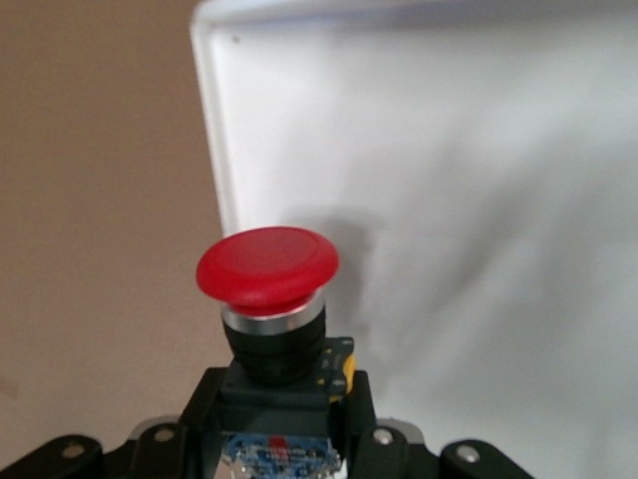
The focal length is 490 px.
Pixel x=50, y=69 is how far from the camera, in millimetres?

333 millimetres.

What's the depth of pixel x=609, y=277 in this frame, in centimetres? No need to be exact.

20 centimetres.

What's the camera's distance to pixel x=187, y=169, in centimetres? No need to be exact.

34 centimetres.

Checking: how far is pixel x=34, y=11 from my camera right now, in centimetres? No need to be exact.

32 centimetres.

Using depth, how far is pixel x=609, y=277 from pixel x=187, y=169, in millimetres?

260 millimetres.

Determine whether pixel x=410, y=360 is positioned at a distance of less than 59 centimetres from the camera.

Yes.

